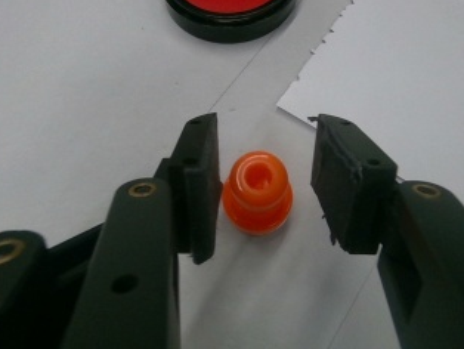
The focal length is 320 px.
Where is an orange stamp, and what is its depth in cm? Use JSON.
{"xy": [259, 192], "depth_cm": 9.7}
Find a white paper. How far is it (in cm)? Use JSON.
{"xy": [442, 90], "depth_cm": 14.3}
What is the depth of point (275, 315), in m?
0.114
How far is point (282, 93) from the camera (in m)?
0.144
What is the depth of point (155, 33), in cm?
15.6
